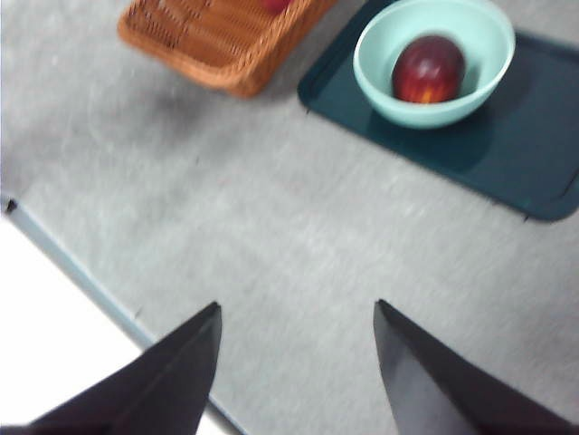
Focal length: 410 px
Would the plum get closer to the centre if the camera's view shifted left?
Answer:
No.
Is the part of the dark tray at x=525, y=154 lost if only the right half of the frame is kept?
Answer:
No.
For a person standing where the camera is and facing the same way, which hand, right or left, is nearer to the plum?
Answer:
Right.
